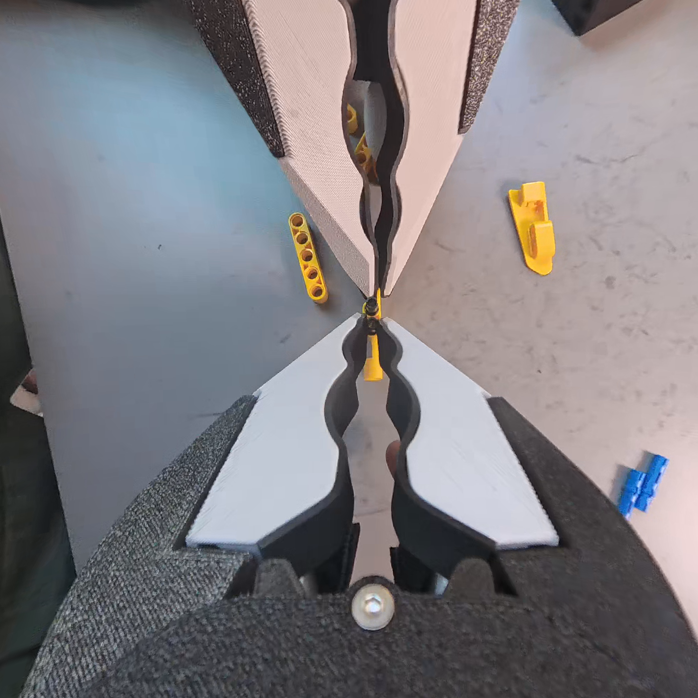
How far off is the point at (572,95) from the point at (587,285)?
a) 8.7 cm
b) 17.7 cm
a) 8.7 cm
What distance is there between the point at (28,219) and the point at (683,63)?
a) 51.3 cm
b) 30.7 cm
b) 30.7 cm
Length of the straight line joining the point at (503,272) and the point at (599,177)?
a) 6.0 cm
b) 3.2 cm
a) 6.0 cm
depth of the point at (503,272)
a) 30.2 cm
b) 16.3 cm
b) 16.3 cm
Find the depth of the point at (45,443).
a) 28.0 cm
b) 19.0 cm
b) 19.0 cm
